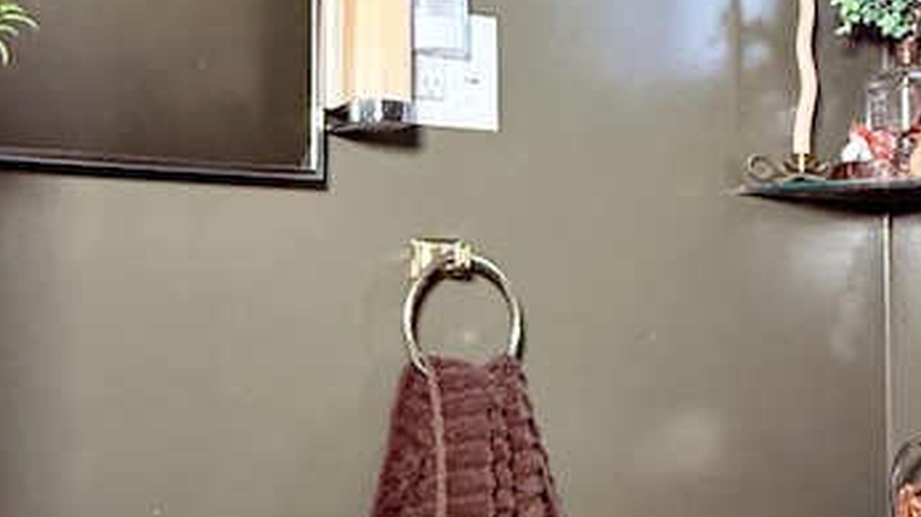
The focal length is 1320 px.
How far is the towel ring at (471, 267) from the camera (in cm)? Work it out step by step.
Edge pixels: (421, 239), (421, 367)
Physical size ~ 13.8 cm
Apparent size = 367 - 239 = 128 px
Depth = focal length * physical size / apparent size = 1320 * 13.8 / 128 = 142.3 cm
